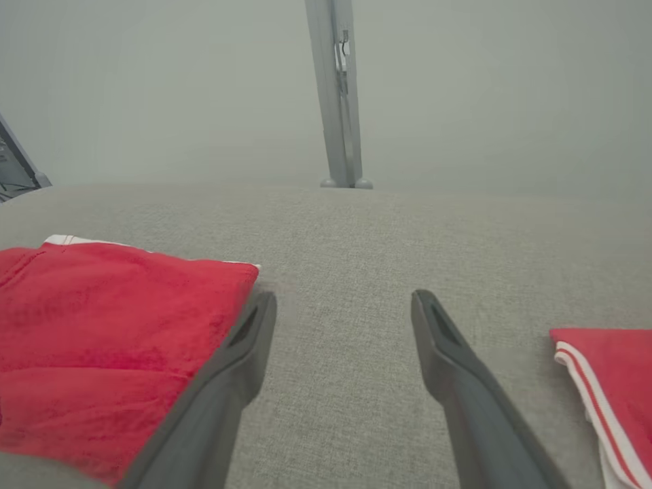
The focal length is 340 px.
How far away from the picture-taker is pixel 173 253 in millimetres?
327

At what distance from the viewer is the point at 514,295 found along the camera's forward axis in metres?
0.23

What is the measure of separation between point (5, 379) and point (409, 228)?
302 millimetres

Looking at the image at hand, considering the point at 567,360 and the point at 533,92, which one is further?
the point at 533,92

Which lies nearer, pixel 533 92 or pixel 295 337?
pixel 295 337

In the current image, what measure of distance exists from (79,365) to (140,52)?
29.86 inches

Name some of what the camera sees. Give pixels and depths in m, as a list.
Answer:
- folded garment (75, 318): 0.193 m

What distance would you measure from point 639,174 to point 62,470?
79.7 centimetres

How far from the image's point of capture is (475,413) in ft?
0.21

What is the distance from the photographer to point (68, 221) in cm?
43.8

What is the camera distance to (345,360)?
206 millimetres

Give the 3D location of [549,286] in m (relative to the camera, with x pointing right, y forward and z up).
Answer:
(0.166, 0.237, -0.031)

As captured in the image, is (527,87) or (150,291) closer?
(150,291)

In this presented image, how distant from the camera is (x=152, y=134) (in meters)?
0.83

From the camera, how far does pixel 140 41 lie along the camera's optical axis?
0.71 metres

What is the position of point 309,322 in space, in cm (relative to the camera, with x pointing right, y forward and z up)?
(-1.2, 23.5, -5.5)

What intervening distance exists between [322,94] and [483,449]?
0.67 m

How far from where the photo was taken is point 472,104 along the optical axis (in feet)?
1.87
